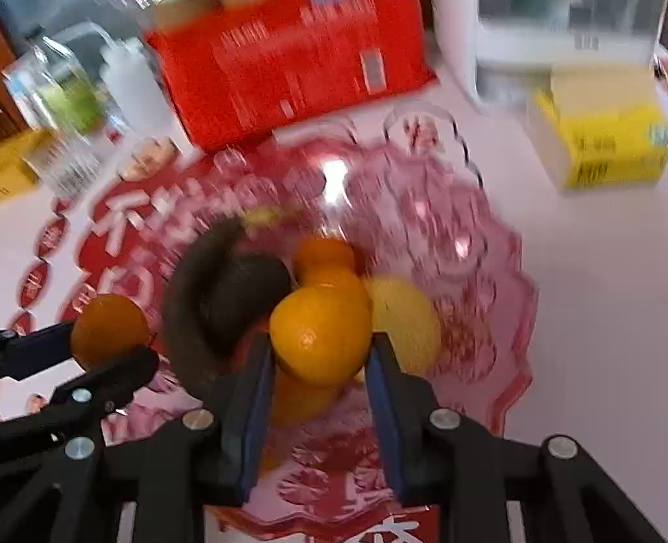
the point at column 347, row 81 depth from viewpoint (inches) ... 15
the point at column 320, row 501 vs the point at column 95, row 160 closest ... point at column 320, row 501
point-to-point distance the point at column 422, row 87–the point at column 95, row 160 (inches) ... 17
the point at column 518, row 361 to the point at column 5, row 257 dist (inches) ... 22
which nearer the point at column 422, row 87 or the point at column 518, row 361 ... point at column 518, row 361
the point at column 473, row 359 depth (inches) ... 9
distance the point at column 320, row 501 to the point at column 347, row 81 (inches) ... 15
